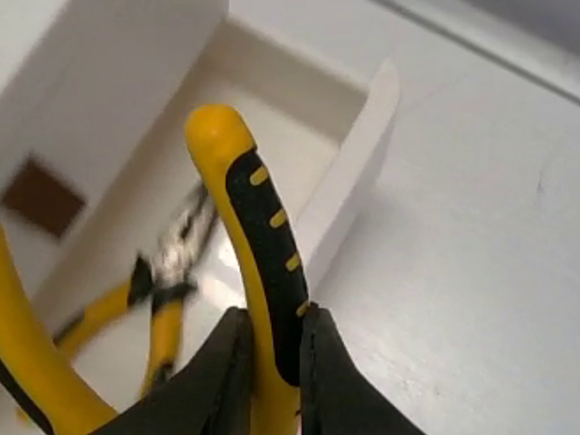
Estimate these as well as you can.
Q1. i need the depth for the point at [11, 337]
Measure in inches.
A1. 5.3 in

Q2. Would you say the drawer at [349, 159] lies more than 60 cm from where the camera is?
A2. no

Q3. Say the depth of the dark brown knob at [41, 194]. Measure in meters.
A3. 0.245 m

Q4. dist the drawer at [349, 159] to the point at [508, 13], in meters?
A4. 0.244 m

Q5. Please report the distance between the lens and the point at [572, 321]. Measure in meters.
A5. 0.414 m

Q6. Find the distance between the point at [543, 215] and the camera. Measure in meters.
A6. 0.435 m

